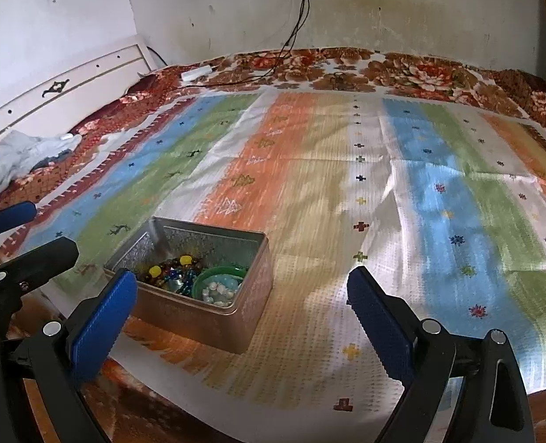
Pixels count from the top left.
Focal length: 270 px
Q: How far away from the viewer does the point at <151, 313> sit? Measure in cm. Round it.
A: Around 22 cm.
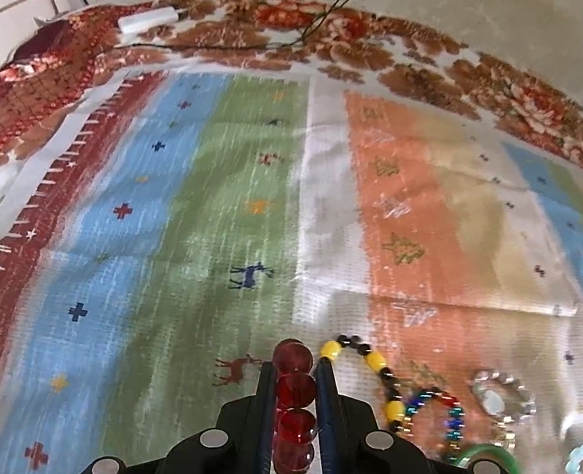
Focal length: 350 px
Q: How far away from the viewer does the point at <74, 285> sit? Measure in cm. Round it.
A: Around 25 cm.
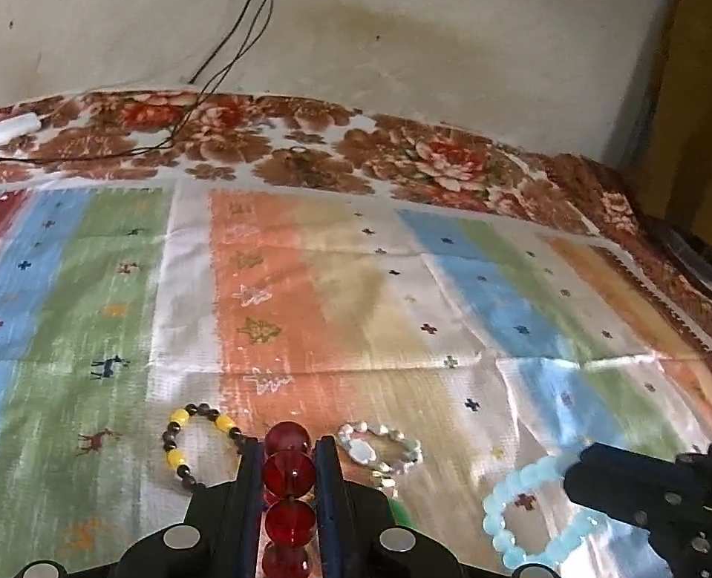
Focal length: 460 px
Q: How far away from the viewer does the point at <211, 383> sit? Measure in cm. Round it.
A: Around 37 cm.
